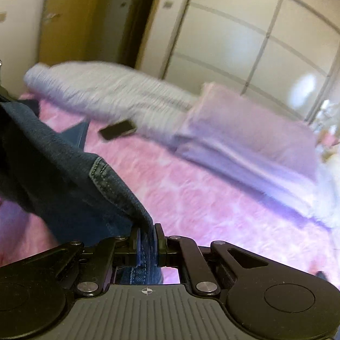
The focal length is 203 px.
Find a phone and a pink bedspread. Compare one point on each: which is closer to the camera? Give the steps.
Phone: pixel (117, 129), depth ≈ 86.4 cm
Pink bedspread: pixel (202, 203), depth ≈ 71.4 cm
Comparison: 71.4 < 86.4
Closer: pink bedspread
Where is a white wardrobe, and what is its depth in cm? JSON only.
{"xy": [270, 38], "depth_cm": 130.9}
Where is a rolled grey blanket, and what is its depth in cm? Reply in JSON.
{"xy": [104, 92], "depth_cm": 93.2}
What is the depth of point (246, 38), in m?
1.41
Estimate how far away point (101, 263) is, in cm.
6.9
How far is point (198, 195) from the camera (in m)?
0.74
